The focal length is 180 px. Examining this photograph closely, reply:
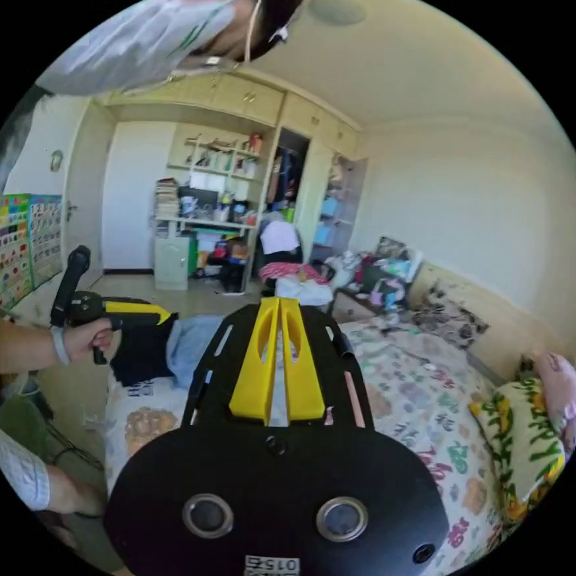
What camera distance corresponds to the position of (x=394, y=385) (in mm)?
790

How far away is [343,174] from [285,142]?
113.8 centimetres

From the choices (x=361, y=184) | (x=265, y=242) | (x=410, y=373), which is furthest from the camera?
(x=361, y=184)

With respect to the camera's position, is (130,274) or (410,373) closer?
(410,373)

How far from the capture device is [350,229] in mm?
2784

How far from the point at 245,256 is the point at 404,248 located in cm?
206.2

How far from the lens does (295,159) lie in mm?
2430

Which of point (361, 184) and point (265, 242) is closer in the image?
point (265, 242)

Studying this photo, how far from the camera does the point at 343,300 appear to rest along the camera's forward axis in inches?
82.48

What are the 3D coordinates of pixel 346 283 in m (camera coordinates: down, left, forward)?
(-0.069, -0.741, 2.265)

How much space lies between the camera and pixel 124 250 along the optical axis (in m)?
2.087

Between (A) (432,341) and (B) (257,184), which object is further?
(B) (257,184)

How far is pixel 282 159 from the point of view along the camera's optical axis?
7.362 feet

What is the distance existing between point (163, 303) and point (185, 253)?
684 millimetres

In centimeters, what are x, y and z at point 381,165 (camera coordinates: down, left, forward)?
(-186.7, -141.0, 227.4)

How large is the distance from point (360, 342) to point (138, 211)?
313.2 cm

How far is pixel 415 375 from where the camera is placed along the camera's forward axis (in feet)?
2.958

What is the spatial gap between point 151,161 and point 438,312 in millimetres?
3874

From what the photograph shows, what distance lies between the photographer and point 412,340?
1267 mm

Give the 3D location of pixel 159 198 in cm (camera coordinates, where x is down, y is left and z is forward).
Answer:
(-108.4, 147.4, 171.7)

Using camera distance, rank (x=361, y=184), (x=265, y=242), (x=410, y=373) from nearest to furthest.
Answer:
(x=410, y=373)
(x=265, y=242)
(x=361, y=184)

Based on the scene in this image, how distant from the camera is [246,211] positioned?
251.1cm

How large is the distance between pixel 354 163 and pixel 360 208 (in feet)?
2.938
